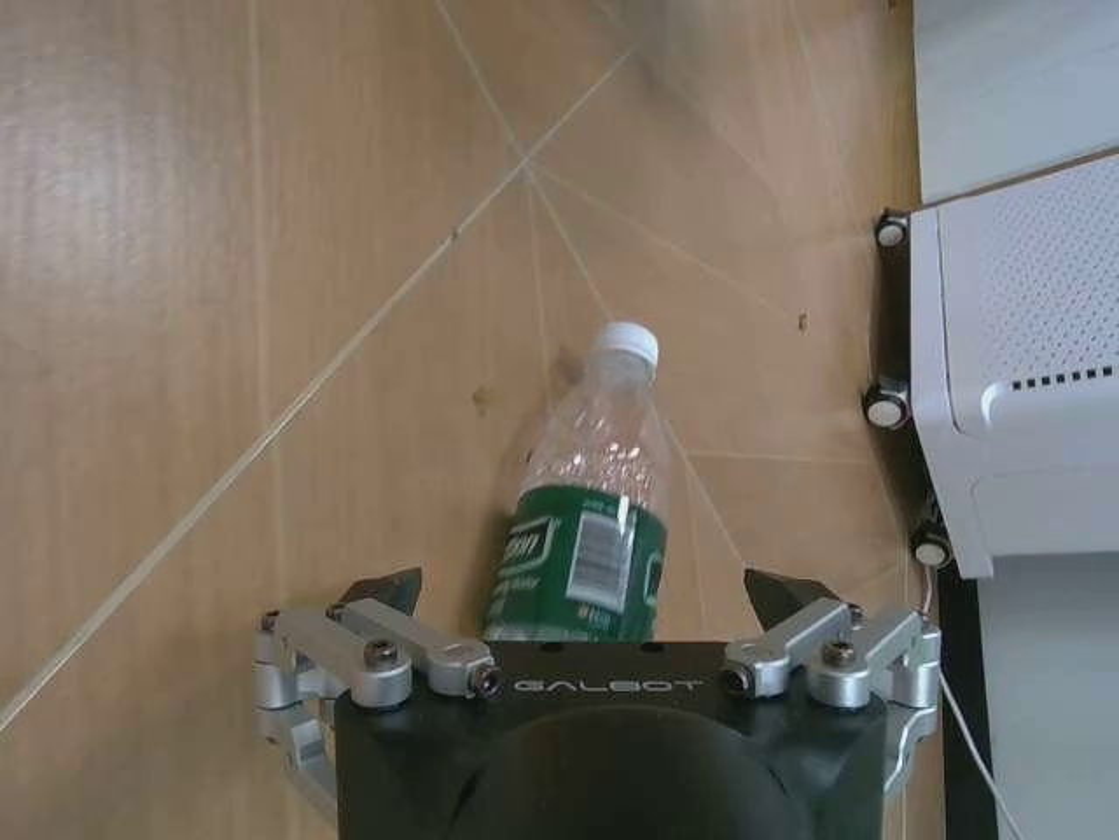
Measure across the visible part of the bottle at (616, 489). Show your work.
Physical size ≈ 5.7 cm
Endpoints: (526, 476), (666, 497)
Apparent size = √((666 − 526)² + (497 − 476)²) = 142 px
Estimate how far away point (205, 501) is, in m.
0.186
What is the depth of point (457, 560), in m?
0.259
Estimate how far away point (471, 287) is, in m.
0.290
